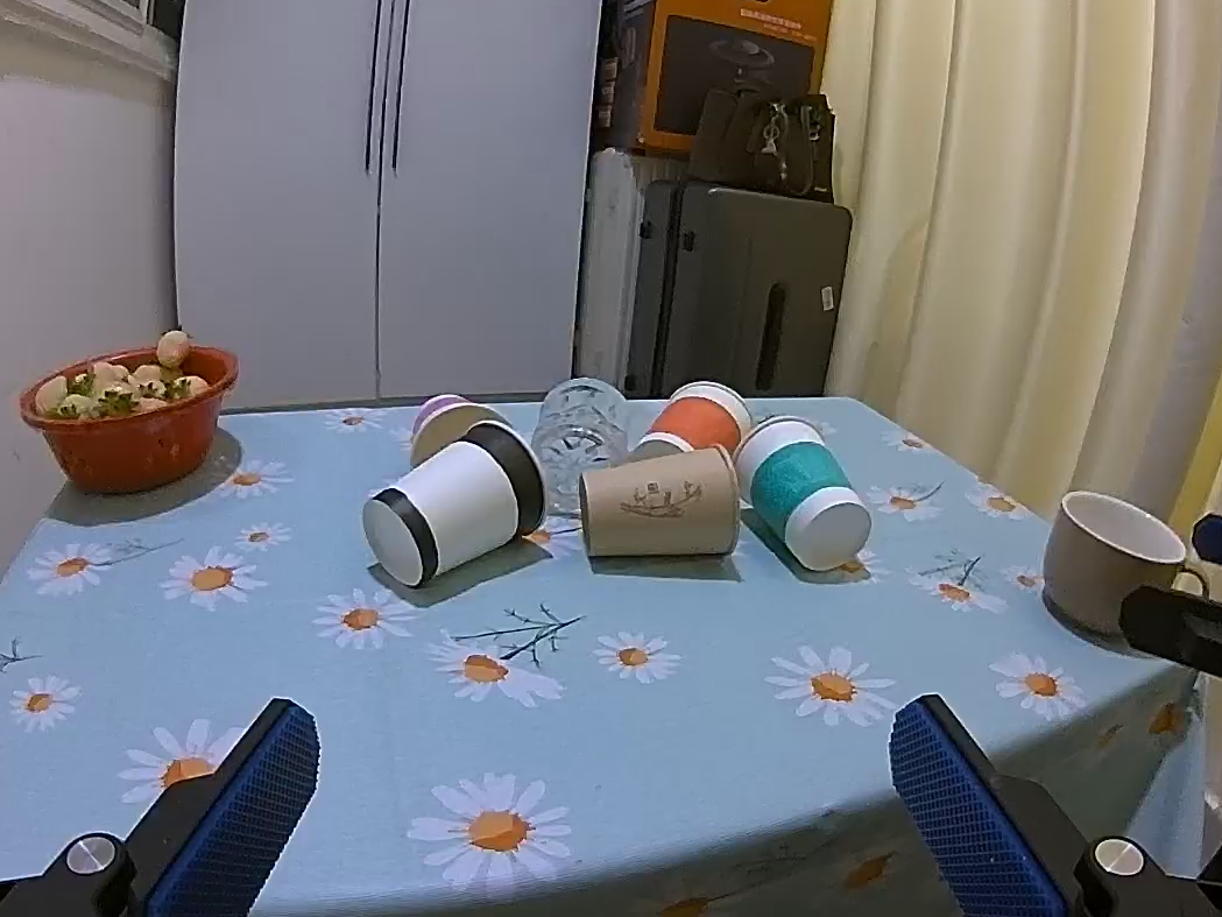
In the picture, would the black-banded white paper cup near column 473, row 496 be moved right or left to get to the tan cup near column 673, row 501? Answer in JSON. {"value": "right"}
Is the tan cup near column 673, row 501 under 3 inches across? Answer in JSON. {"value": true}
Robot gripper fingers open to 4.1 inches: is the black-banded white paper cup near column 473, row 496 too wide to fit between them? Answer in JSON. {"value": false}
